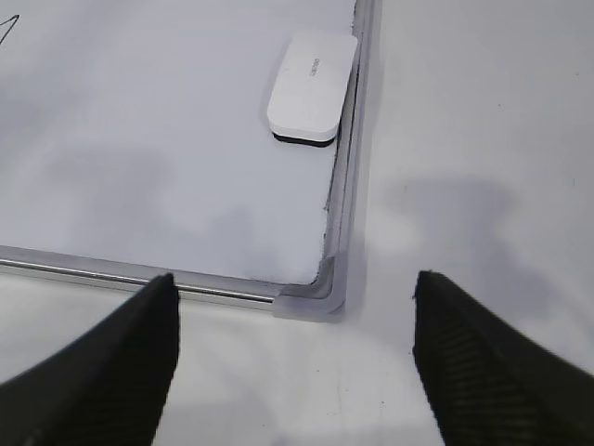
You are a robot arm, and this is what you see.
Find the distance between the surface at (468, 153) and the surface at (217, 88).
It's about 9.4 inches.
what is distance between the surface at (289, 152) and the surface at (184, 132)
It's about 3.8 inches.
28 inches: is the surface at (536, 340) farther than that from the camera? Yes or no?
no
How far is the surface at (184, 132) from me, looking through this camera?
I'd estimate 15.9 inches.
